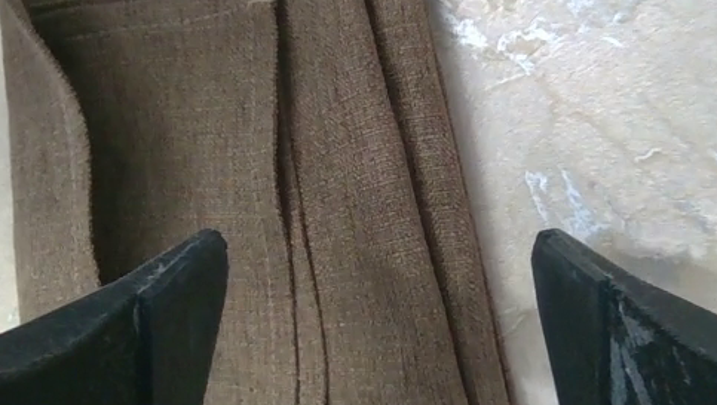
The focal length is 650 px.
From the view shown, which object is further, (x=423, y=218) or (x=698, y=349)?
(x=423, y=218)

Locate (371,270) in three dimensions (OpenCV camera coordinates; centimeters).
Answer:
(0.4, 1.8, 17.5)

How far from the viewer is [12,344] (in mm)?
84

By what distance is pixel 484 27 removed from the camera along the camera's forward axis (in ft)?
0.572

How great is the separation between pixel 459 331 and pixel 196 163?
0.096 meters

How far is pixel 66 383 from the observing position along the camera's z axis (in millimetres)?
77

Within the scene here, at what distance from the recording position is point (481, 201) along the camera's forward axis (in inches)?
6.93

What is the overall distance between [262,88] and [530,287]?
9.5 cm

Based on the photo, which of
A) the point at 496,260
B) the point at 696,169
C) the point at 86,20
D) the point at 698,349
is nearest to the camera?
the point at 698,349

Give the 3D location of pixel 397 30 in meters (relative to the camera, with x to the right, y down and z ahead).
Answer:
(0.011, -0.047, 0.173)

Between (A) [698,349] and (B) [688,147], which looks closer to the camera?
(A) [698,349]

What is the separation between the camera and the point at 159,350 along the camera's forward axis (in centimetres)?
10.6

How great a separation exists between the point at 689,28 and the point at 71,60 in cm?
18.6

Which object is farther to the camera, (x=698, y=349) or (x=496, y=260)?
(x=496, y=260)

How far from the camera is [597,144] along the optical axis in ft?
0.535

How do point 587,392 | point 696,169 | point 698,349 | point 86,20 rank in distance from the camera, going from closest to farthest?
point 698,349 < point 587,392 < point 696,169 < point 86,20

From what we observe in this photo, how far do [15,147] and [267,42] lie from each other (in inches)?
3.85

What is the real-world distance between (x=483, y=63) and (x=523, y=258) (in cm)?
5.4

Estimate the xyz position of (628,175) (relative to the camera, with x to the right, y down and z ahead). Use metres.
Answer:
(0.069, -0.007, 0.160)

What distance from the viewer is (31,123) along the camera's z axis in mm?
213

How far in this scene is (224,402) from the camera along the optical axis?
0.206 metres

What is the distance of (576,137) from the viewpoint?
0.165 m

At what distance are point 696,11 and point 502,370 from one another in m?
0.104
